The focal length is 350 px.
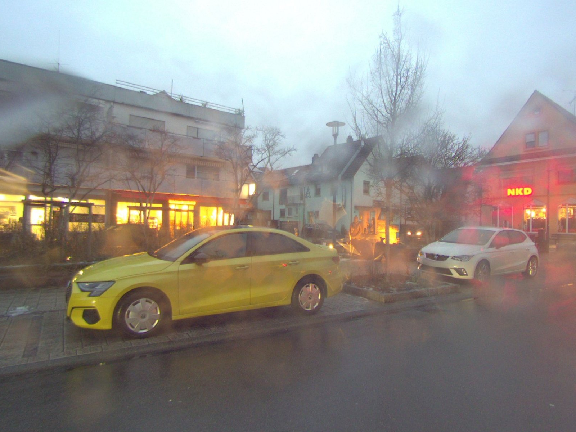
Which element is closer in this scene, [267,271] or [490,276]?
[267,271]

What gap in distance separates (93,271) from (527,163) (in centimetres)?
3714

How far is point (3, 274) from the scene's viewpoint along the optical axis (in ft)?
23.8

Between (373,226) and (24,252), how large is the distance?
12.7m

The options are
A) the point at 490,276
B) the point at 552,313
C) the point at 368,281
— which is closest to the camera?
the point at 368,281

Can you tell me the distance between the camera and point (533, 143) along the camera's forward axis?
105ft

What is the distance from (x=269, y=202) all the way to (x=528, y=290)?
3991 cm

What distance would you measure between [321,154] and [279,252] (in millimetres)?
38354

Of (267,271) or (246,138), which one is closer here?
(267,271)

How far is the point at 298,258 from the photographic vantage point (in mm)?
5855

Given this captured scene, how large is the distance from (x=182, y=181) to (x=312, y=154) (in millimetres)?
25245

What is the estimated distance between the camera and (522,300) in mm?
10258

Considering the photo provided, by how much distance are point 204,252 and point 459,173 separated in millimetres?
18412

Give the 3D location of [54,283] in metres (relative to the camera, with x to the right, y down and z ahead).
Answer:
(-5.12, 1.42, 7.65)

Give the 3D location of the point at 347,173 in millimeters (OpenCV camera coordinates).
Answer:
(6149, -4245, 36844)

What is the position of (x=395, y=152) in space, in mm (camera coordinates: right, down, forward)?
(2517, -1432, 8415)

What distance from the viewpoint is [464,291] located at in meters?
8.52

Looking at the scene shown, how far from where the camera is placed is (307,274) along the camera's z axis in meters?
5.90

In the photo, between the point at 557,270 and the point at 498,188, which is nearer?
the point at 557,270

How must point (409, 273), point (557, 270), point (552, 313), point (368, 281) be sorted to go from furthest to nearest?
point (552, 313) → point (557, 270) → point (409, 273) → point (368, 281)

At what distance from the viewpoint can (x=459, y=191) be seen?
737 inches

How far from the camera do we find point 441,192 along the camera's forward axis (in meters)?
18.5

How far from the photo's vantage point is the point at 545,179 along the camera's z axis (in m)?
31.4
